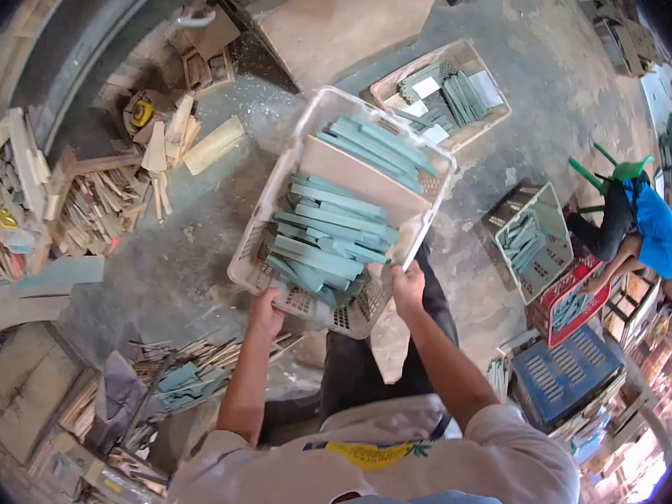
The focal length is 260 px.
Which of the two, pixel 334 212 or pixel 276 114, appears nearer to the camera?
pixel 334 212

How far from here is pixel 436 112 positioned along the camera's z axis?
0.90 m

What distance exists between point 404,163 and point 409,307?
0.32 meters

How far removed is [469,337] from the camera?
1413mm

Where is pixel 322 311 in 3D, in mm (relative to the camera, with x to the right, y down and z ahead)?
(-30, 138, 590)

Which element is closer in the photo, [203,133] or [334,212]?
[334,212]

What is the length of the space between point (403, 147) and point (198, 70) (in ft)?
3.06

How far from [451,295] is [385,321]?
386 mm

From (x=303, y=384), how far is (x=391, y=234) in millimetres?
1344

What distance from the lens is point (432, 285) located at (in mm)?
847

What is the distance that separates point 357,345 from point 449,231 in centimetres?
72.9

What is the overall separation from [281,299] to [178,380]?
134.6 cm

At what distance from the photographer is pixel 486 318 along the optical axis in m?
1.34

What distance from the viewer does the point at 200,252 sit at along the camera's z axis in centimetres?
115.7

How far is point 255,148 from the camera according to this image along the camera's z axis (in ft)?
3.19

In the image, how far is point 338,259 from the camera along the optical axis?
22.80 inches

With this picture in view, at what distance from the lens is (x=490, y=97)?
764mm

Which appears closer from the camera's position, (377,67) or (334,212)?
(334,212)

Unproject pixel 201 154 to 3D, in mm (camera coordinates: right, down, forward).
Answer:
(-577, -423, 950)

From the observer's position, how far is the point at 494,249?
116.1cm

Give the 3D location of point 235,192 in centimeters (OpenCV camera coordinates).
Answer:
(-43.8, -26.2, 106.0)
